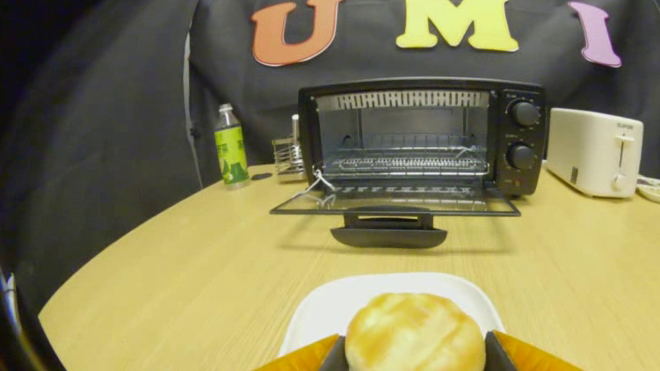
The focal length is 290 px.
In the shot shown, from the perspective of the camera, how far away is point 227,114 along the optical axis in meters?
0.569

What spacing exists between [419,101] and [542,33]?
0.638 meters

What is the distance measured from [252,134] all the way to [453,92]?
66.5cm

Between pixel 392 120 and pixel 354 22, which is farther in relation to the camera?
pixel 354 22

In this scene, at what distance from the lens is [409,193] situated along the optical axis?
0.376 m

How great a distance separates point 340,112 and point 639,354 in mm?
517

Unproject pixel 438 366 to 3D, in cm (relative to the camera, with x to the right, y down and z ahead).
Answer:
(3.9, 8.3, 8.8)

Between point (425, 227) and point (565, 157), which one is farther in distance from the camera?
point (565, 157)

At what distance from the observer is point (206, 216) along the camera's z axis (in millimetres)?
466

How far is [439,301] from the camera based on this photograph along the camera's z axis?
121 millimetres

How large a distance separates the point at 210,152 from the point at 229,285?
800 millimetres

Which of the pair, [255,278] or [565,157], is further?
[565,157]

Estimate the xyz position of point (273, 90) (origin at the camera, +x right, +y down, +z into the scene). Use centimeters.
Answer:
(-18.4, -32.6, 81.2)

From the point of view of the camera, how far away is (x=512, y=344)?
9.3 centimetres

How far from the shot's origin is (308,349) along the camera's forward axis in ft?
0.397

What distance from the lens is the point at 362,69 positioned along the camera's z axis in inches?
28.92

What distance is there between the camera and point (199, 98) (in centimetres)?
89.5

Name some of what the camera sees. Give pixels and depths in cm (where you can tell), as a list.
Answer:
- white square plate (339, 302): 19.4 cm
- black toaster oven (423, 138): 54.5 cm
- white pop-up toaster (596, 152): 29.7 cm
- small wire holder (287, 156)
- green-labelled bottle (230, 146): 57.4 cm
- round golden bun (415, 346): 9.8 cm
